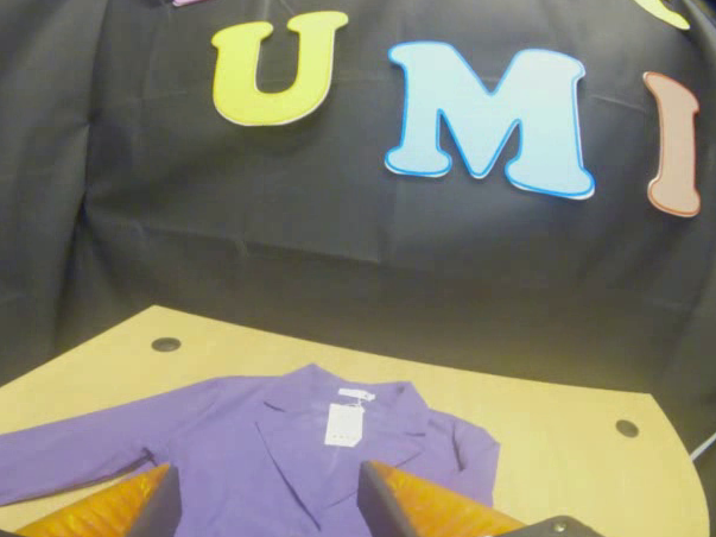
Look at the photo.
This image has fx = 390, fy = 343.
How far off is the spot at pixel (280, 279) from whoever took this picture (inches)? 29.2
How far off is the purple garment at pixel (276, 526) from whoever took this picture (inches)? 10.6
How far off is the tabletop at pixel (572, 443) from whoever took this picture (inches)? 17.7
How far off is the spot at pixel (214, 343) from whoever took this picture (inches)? 24.7
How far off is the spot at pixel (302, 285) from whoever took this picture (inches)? 28.7
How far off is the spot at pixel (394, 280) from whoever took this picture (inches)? 26.8
